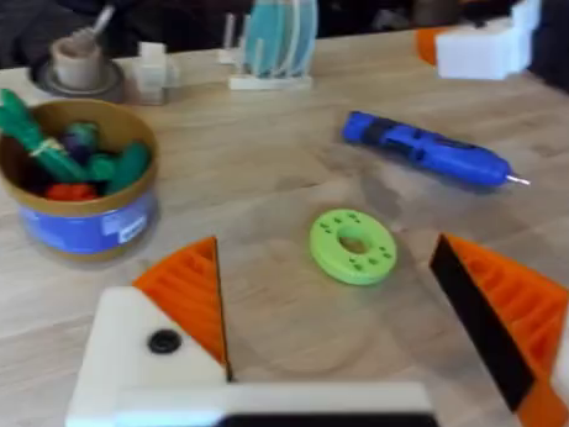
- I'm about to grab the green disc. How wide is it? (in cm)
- 8.9 cm.
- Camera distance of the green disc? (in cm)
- 44.4 cm.
